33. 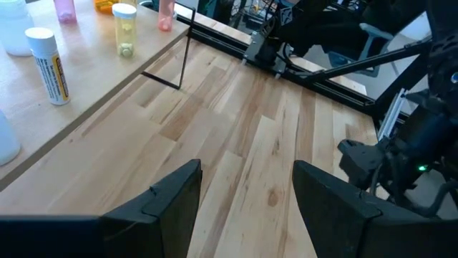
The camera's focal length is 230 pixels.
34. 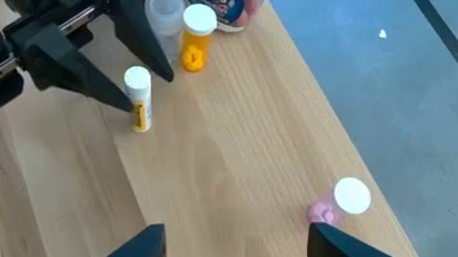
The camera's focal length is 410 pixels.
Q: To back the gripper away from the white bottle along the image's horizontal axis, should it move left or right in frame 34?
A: right
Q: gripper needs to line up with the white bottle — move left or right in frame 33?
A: left
